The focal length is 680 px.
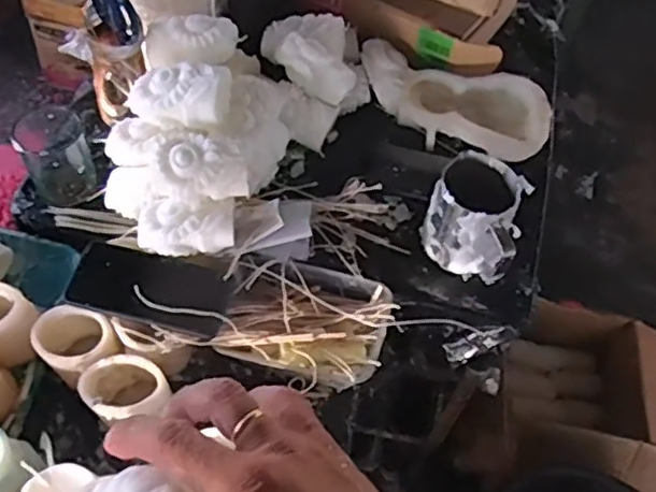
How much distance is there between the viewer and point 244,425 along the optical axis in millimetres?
311

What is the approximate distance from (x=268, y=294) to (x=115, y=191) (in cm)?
20.1

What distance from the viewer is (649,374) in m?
1.273

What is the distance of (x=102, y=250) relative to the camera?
68.2 cm

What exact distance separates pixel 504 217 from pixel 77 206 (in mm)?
457

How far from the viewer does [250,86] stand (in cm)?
74.1

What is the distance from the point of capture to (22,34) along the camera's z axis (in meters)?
1.877

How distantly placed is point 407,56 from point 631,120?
1136 millimetres

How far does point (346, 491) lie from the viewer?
296 millimetres

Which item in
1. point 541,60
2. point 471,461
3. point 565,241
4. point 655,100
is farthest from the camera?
point 655,100

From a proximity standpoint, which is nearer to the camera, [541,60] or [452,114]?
[452,114]

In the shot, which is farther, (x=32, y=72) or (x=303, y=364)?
(x=32, y=72)

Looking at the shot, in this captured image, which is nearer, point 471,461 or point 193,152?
point 193,152

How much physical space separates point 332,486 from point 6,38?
1.938m

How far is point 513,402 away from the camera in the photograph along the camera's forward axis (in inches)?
53.40

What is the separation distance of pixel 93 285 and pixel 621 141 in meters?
1.537

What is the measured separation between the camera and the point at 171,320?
655 millimetres

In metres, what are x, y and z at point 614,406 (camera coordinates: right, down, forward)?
(0.547, 0.307, 1.303)

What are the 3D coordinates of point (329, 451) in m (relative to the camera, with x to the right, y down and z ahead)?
(0.001, 0.095, 0.314)

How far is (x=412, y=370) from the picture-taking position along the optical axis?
44.85 inches

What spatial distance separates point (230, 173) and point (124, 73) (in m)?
0.231

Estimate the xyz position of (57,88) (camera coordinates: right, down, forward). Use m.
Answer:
(-0.708, -0.413, 1.787)

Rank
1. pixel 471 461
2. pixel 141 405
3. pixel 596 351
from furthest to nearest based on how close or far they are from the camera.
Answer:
pixel 596 351
pixel 471 461
pixel 141 405
